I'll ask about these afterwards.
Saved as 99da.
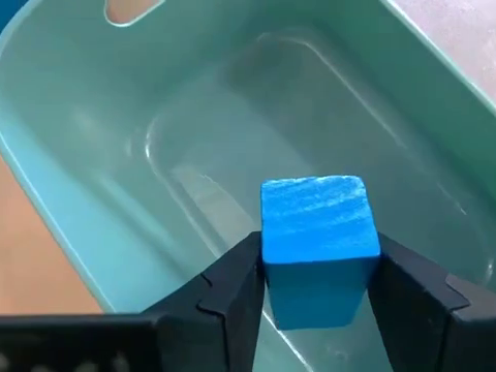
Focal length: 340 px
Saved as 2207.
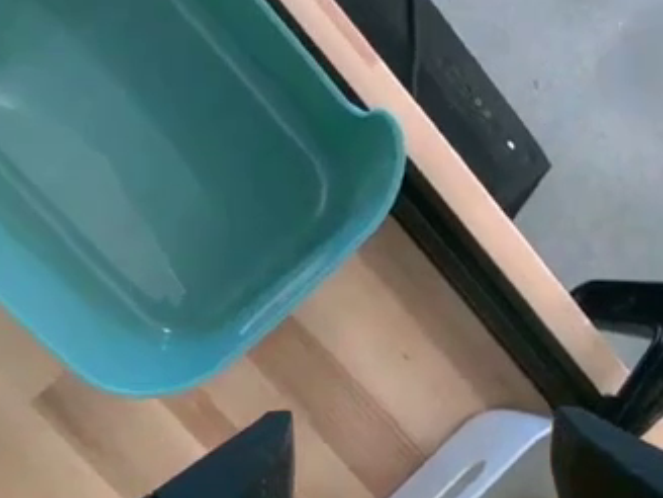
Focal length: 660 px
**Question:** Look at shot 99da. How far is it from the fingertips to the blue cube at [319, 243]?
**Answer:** Close to 25 mm.

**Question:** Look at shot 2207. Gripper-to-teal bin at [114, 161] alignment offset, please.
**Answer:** Move 125 mm left and 21 mm up to align with the teal bin at [114, 161].

